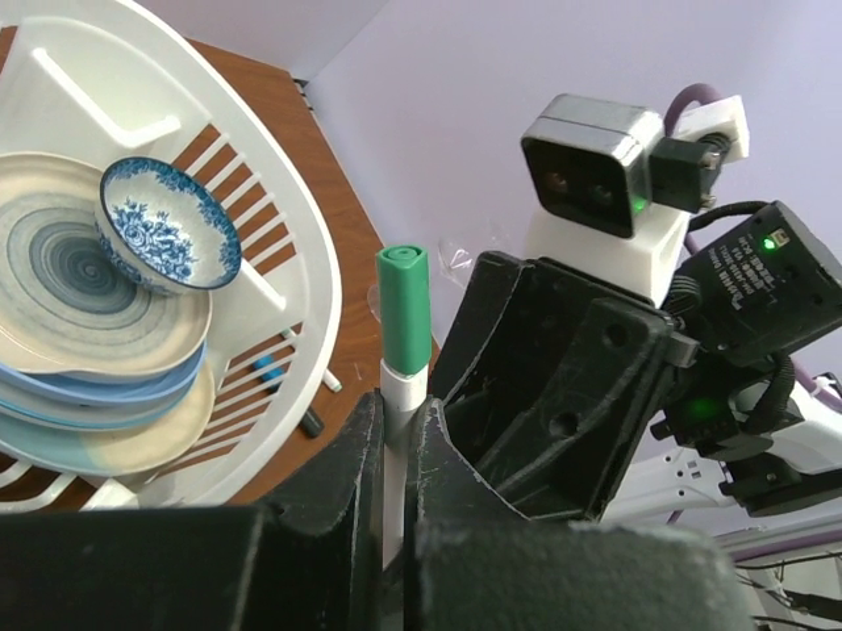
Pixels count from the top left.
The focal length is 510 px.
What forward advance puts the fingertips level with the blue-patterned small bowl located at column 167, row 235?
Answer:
Close to 269 mm.
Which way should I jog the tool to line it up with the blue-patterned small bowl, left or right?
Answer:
Pretty sure it's left.
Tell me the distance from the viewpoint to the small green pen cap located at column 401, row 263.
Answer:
118 mm from the camera.
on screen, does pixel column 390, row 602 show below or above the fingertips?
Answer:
Pixel column 390, row 602 appears below the fingertips in the image.
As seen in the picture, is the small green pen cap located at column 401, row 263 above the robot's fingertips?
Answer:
Yes.
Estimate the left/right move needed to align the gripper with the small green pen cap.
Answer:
That's 2 mm to the right.
